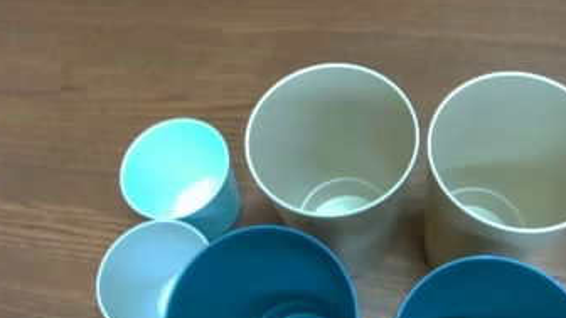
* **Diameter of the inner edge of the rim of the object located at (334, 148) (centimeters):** 8.5cm
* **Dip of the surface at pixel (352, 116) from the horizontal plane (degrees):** 88 degrees
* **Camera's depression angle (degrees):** 62 degrees
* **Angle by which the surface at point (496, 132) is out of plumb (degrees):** 0 degrees
